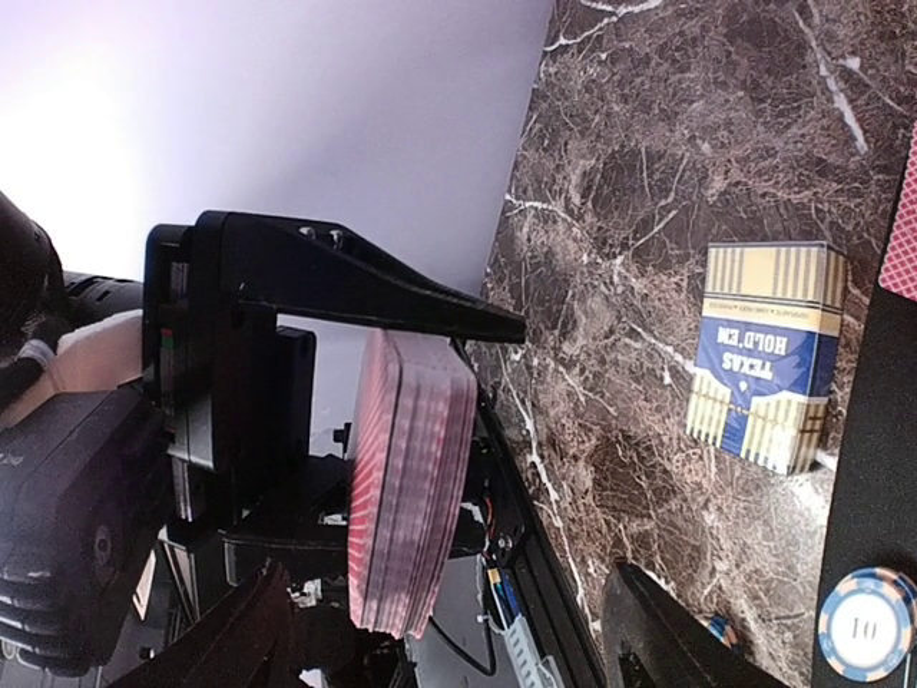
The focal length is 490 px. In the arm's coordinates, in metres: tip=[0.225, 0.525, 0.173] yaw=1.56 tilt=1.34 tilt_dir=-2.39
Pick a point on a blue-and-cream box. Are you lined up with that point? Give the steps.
Blue-and-cream box: pixel (771, 294)
Spot straight below the gripper: (447, 593)
Gap right in the image ≈ -0.002 m
Gap up in the image ≈ 0.092 m
Image right, in the arm's axes = (cos(yaw), sin(yaw)) = (cos(1.56), sin(1.56)) = (0.011, 1.000)
Image up, in the arm's axes = (-sin(yaw), cos(yaw)) = (-1.000, 0.011)
Move = gap right * image right + gap up * image up = -0.002 * (0.011, 1.000) + 0.092 * (-1.000, 0.011) = (-0.092, -0.001) m
Target = tip + move = (0.225, 0.525) + (-0.092, -0.001) = (0.133, 0.524) m
Distance to move = sqrt((-0.092)^2 + (-0.001)^2) = 0.092 m
Lined up (within 0.02 m)? 0.092 >= 0.02, so no
